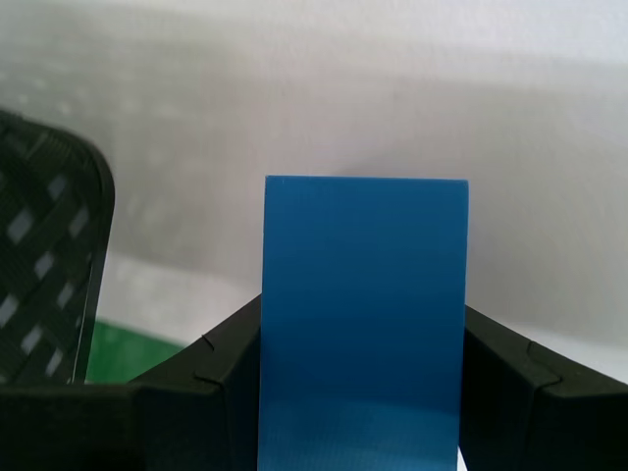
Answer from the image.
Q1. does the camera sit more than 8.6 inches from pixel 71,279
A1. no

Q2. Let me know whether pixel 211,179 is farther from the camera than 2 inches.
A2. yes

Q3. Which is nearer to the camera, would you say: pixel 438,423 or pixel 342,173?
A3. pixel 438,423

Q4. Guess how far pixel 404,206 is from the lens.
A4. roughly 3.0 inches

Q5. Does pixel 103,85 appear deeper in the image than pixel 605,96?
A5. yes

